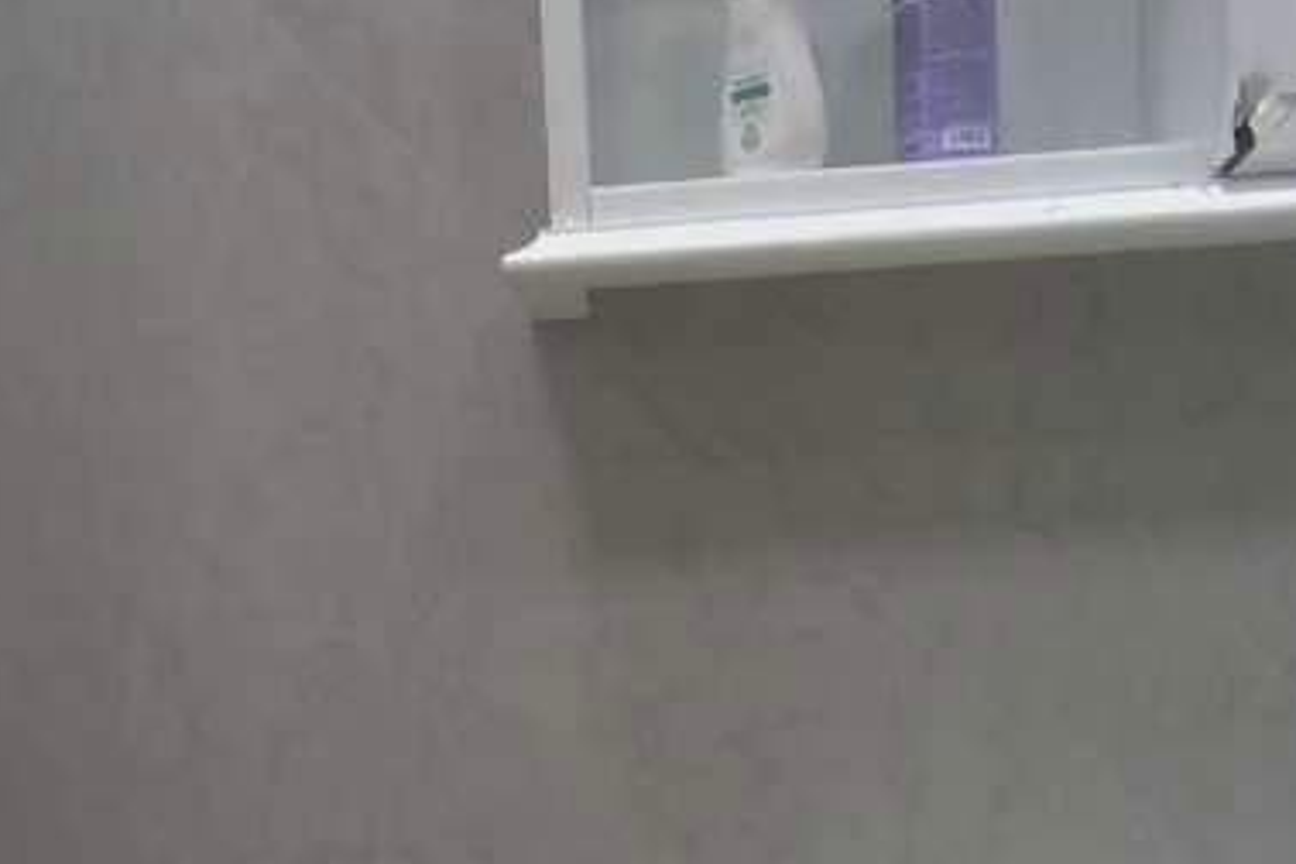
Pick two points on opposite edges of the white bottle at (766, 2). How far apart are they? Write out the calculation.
Actual size ≈ 3.7 cm
Edges: (722, 4), (808, 1)
Size in the image = √((808 − 722)² + (4 − 1)²) = 86 px
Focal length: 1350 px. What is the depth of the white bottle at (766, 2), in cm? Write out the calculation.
Depth = focal length × actual size / size in the image = 1350 × 3.7 / 86 = 58.1 cm
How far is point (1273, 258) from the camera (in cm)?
63.7
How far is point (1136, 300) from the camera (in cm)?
64.7
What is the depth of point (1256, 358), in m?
0.642
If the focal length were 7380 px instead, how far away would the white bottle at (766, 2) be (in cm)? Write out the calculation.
Depth = focal length × actual size / size in the image = 7380 × 3.7 / 86 = 317.5 cm
